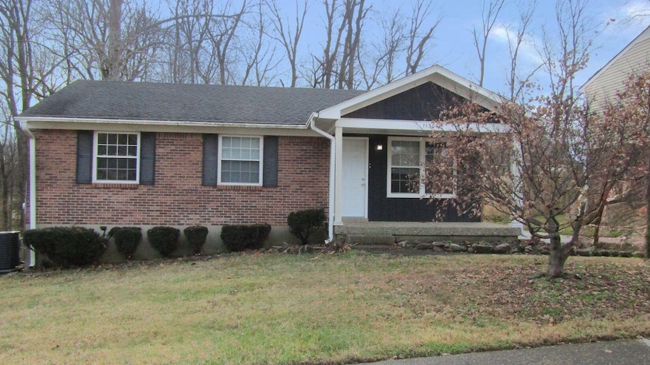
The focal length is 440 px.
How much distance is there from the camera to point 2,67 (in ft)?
63.8

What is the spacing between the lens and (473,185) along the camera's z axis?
6277mm

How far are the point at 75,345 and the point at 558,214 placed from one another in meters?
5.96

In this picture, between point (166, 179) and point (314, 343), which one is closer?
point (314, 343)

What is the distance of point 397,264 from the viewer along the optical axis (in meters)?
7.80

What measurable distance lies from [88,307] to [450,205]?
8.34m

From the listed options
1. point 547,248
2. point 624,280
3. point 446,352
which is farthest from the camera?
point 547,248

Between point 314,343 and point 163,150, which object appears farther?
point 163,150

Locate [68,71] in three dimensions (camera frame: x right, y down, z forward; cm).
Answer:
(-1213, -526, 2058)

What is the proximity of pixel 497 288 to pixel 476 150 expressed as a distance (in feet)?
6.33

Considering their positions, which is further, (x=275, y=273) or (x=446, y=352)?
(x=275, y=273)

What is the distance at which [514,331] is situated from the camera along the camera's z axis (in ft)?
15.0

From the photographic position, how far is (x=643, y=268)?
771cm

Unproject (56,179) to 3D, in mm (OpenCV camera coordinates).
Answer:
(-6208, -77, 10011)

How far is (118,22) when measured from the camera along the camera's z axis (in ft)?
69.3

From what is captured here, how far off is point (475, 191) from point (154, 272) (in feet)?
19.5

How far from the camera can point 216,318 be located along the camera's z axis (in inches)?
199

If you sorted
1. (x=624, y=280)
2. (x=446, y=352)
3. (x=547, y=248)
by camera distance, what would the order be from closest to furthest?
(x=446, y=352), (x=624, y=280), (x=547, y=248)

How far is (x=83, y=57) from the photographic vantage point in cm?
2029

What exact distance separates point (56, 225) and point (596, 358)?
34.2ft

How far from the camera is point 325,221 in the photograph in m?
10.4

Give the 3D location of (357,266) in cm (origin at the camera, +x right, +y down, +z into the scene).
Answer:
(57, 147, 767)

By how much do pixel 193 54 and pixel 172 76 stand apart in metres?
1.85
